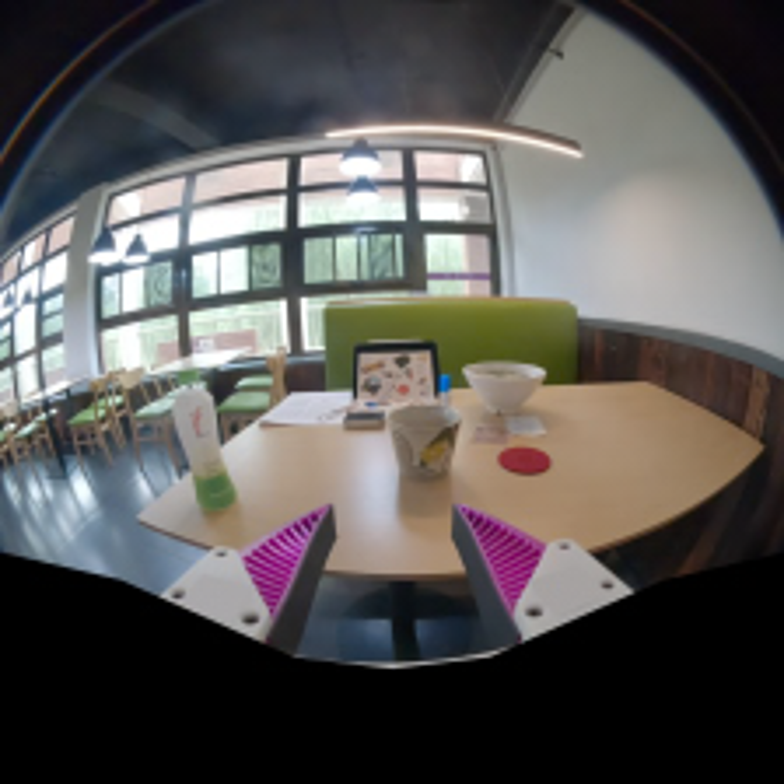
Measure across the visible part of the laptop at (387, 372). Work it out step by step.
Real span ≈ 22.7 cm
Endpoints: (355, 372), (435, 372)
Apparent span = 435 - 355 = 80 px
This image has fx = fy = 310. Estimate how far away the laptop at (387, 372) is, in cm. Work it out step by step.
Distance = focal length * real span / apparent span = 310 * 22.7 / 80 = 88.0 cm
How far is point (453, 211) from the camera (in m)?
3.02
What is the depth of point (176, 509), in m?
0.32
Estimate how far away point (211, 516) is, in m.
0.32
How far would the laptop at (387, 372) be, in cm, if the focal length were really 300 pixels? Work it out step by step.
Distance = focal length * real span / apparent span = 300 * 22.7 / 80 = 85.1 cm
